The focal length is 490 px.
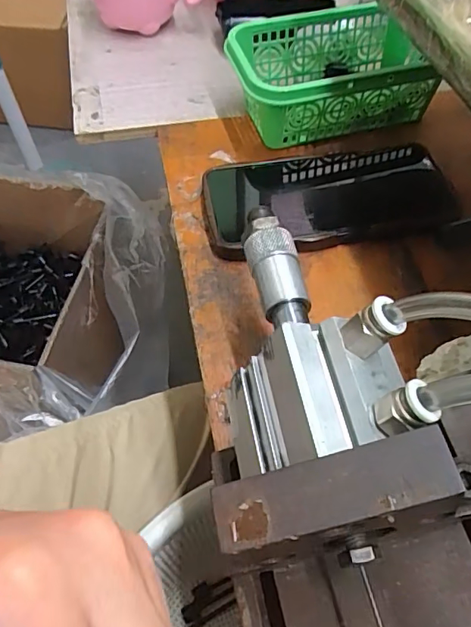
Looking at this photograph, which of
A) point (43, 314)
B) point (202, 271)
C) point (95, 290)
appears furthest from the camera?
point (43, 314)

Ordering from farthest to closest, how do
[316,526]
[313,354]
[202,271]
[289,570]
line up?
[202,271], [289,570], [313,354], [316,526]

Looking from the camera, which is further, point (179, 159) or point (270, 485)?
point (179, 159)

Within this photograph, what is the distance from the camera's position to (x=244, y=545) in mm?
139

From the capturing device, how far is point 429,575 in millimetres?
179

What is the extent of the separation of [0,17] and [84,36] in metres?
1.206

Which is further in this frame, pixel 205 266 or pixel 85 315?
pixel 85 315

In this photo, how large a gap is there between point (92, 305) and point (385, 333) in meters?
0.554

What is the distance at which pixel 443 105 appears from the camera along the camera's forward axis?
15.88 inches

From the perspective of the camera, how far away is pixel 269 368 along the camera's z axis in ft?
0.594

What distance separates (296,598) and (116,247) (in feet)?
1.671

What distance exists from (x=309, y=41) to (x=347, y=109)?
0.246 ft

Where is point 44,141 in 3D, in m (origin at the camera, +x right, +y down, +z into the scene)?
(-0.594, -0.537, 1.558)

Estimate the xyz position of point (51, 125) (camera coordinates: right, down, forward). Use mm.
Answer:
(-561, -576, 1532)

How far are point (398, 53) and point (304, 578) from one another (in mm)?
401

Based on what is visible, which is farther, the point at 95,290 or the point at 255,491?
the point at 95,290

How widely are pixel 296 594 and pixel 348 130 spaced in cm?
32.3

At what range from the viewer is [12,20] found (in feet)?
4.547

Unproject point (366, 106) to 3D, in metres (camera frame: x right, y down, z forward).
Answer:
(0.096, -0.152, 0.361)

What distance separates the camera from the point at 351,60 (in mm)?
412

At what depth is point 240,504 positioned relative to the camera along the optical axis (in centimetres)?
14.4

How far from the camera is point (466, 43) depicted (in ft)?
0.665

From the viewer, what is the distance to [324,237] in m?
0.315
